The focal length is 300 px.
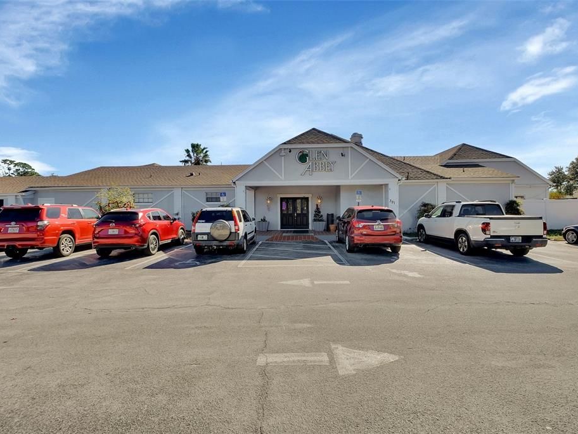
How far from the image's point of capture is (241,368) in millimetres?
3188

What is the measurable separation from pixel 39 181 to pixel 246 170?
61.1ft

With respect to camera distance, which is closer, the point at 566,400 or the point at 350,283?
the point at 566,400

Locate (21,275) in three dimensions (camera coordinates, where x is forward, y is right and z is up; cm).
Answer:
(829, -704, -155)

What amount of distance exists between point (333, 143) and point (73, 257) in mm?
12685

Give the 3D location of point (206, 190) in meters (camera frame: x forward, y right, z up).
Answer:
(20.94, -5.64, 1.86)

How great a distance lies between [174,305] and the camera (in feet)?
17.7

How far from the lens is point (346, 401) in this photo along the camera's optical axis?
2.60 m

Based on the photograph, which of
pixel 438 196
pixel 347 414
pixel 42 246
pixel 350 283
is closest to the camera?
pixel 347 414

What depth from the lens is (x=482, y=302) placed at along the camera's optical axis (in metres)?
5.19

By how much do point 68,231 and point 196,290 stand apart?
811cm

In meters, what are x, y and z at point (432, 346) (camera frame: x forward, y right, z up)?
(3.56, 1.74, -1.57)

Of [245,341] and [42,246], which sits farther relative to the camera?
[42,246]

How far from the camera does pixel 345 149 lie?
16.5 meters

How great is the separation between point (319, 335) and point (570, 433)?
8.18 feet

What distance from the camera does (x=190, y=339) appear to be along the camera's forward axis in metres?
3.95

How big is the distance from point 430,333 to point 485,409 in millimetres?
1544

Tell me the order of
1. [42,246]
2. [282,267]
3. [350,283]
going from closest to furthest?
[350,283] → [282,267] → [42,246]

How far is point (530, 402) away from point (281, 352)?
239 cm

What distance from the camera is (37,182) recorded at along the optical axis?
24021 mm

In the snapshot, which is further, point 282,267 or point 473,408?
point 282,267

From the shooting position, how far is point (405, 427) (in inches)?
88.8

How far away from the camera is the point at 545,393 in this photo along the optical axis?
8.55ft
